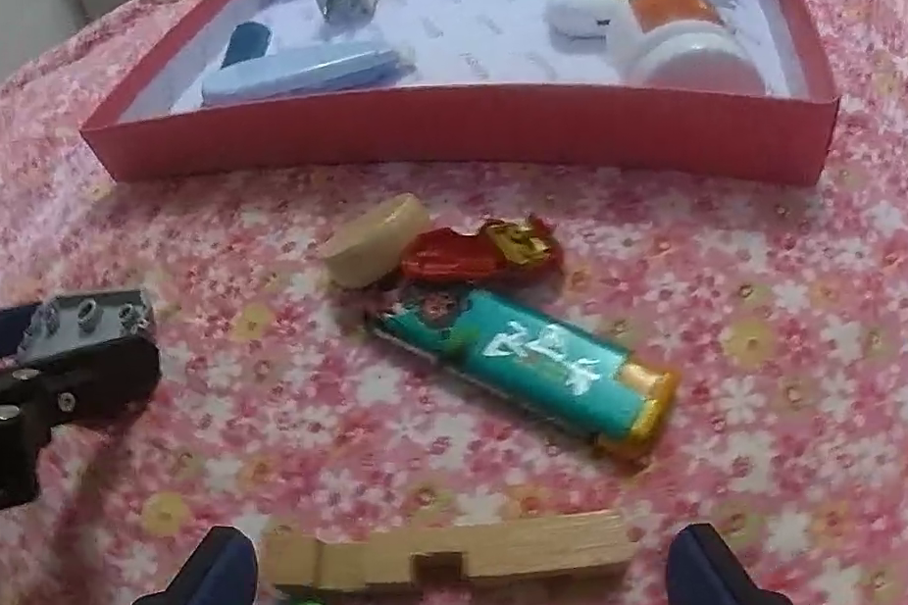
Answer: to be horizontally centred in the photo, the toy moves left.
Looking at the image, the toy is positioned relative to the teal lighter in this vertical direction: down.
